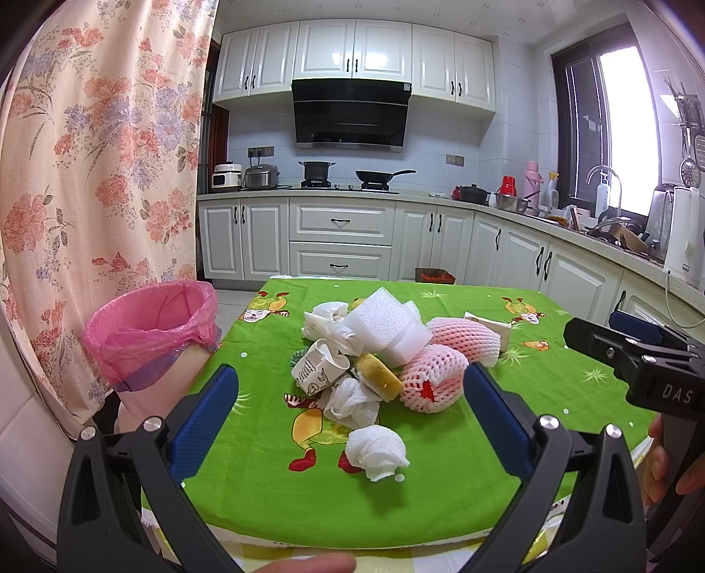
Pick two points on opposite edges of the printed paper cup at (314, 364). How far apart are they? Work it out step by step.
Actual size ~ 5.0 cm
Edges: (304, 353), (333, 383)
Size in the image = sqrt((333 - 304)**2 + (383 - 353)**2) = 42 px
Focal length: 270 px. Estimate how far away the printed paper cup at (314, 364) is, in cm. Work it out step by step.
Distance = focal length * actual size / size in the image = 270 * 5.0 / 42 = 32.1 cm
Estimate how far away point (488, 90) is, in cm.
155.6
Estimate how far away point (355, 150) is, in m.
2.136
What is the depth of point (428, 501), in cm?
19.3
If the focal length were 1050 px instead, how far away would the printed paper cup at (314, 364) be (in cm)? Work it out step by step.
Distance = focal length * actual size / size in the image = 1050 * 5.0 / 42 = 125.0 cm
